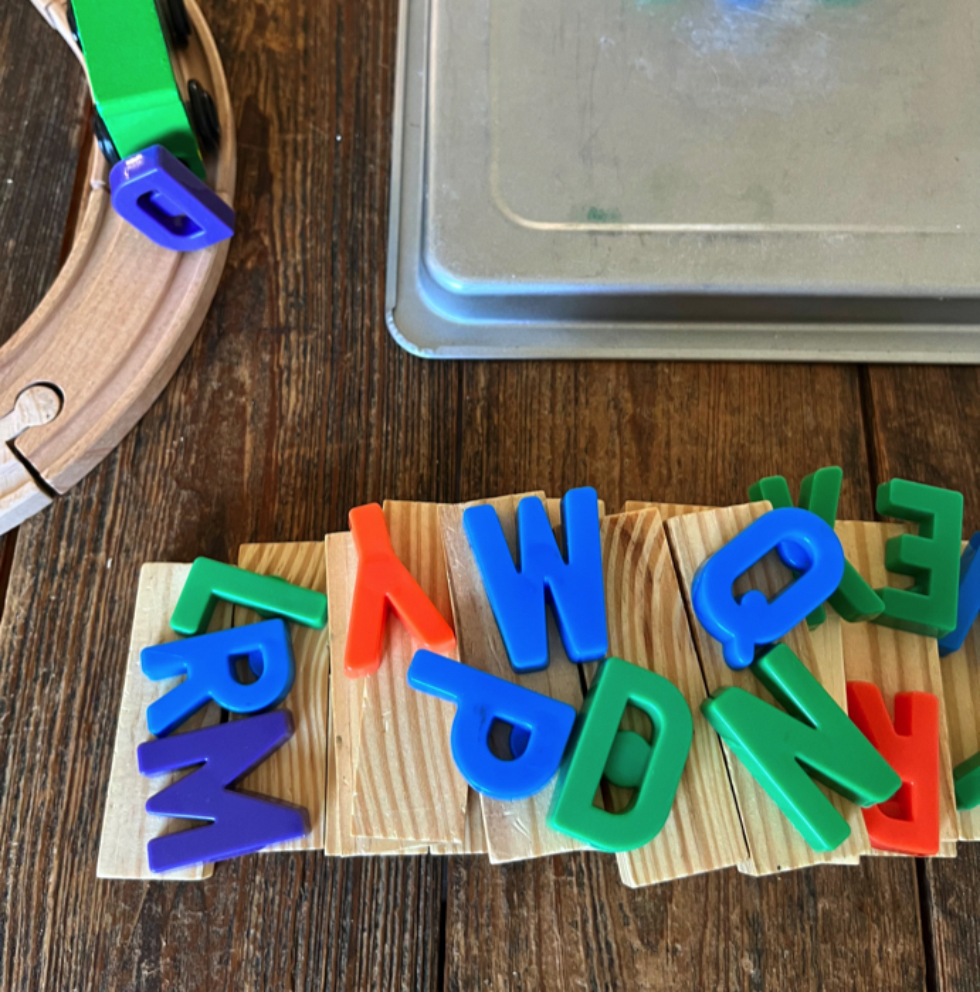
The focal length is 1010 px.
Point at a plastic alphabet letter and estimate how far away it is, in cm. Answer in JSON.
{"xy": [802, 747], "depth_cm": 22.3}
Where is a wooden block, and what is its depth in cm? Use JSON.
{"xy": [672, 658], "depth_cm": 23.6}
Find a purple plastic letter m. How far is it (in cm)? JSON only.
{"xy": [216, 794], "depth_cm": 23.4}
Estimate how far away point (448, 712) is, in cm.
23.0
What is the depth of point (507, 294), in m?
0.284
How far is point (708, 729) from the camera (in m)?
0.231
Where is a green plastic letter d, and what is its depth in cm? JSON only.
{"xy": [603, 746], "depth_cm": 22.2}
